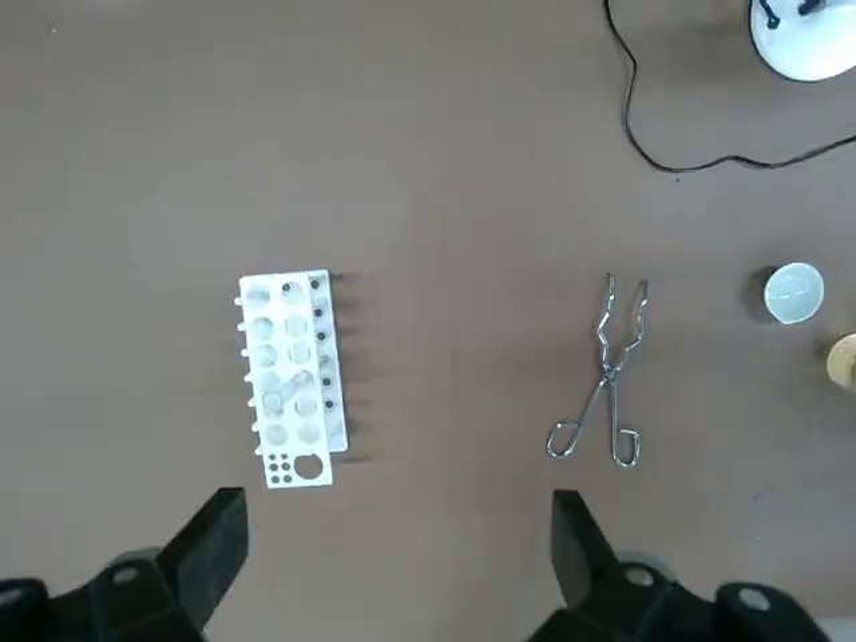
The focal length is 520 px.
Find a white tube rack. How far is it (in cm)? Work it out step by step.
Pixel: (288, 380)
Opposite edges: (282, 273), (305, 486)
Apparent span = sqrt((305 - 282)^2 + (486 - 273)^2) = 214 px
Real span: about 22.3 cm
Distance = focal length * real span / apparent span = 520 * 22.3 / 214 = 54.2 cm
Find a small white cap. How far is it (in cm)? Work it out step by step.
Pixel: (793, 293)
Opposite edges: (794, 262), (794, 323)
Apparent span = 323 - 262 = 61 px
Real span: about 6.8 cm
Distance = focal length * real span / apparent span = 520 * 6.8 / 61 = 58.0 cm
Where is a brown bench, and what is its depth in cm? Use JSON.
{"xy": [442, 159], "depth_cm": 58.2}
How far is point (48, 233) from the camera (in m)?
0.605
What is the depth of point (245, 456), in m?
0.644
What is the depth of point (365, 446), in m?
0.638
